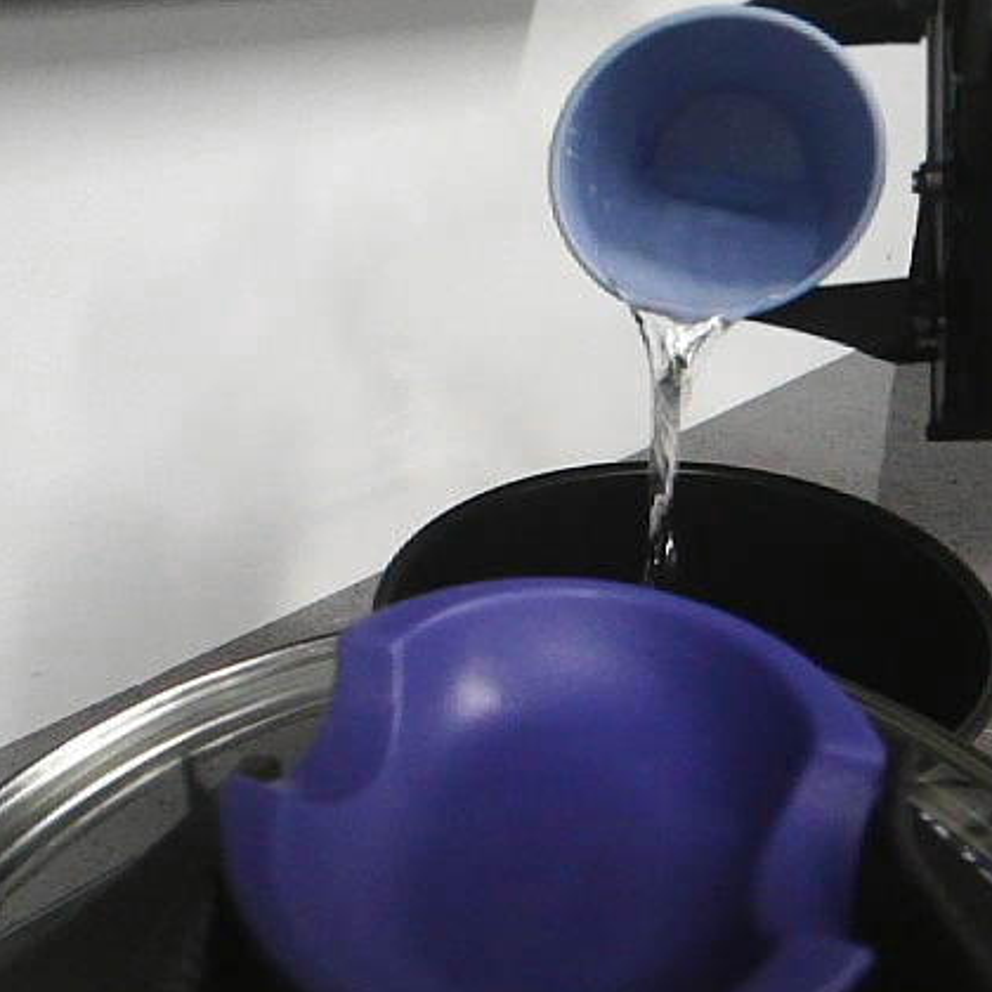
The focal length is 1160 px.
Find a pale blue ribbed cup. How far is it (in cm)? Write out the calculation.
Pixel: (719, 142)
Edges: (551, 162), (882, 162)
Span in pixels = 882 - 551 = 331 px
Physical span ~ 8.9 cm
Distance from the camera = focal length * physical span / span in pixels = 1160 * 8.9 / 331 = 31.2 cm
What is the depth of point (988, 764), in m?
0.163
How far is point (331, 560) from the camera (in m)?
0.567
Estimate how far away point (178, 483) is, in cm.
49.2
